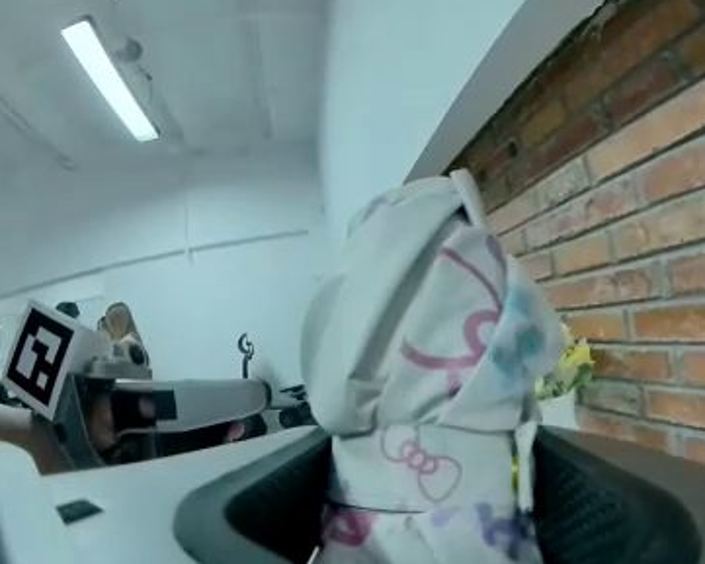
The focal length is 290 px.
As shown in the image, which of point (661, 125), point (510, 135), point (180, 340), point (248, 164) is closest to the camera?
point (661, 125)

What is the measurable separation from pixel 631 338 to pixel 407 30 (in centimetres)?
72.3

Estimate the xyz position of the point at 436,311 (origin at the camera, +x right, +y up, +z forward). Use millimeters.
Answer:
(21, -8, 74)

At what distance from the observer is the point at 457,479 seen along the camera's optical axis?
0.204 feet

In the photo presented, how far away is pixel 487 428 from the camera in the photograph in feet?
0.219

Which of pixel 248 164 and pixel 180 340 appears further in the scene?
pixel 248 164

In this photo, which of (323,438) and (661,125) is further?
(661,125)

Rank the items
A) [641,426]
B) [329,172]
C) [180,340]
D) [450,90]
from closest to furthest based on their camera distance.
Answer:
[641,426]
[450,90]
[329,172]
[180,340]

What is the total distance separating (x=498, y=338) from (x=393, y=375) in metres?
0.029

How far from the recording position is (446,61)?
397mm

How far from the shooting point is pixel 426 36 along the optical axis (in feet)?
1.437

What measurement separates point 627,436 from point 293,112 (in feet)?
9.910

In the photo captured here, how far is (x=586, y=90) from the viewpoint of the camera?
0.281 meters

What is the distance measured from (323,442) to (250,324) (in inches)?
109.42

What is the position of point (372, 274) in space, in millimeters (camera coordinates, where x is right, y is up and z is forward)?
(5, 2, 83)

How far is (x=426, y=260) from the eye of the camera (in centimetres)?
7.9

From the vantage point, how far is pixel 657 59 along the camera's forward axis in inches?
6.63

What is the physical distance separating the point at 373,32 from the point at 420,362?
990mm

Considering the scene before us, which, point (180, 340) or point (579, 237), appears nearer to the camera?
point (579, 237)

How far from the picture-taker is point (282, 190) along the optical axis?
2865 mm

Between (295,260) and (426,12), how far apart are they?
2.484 metres

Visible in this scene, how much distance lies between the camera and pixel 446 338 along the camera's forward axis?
7.2 cm

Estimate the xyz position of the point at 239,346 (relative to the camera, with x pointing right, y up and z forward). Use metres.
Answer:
(-0.914, -0.507, 2.391)
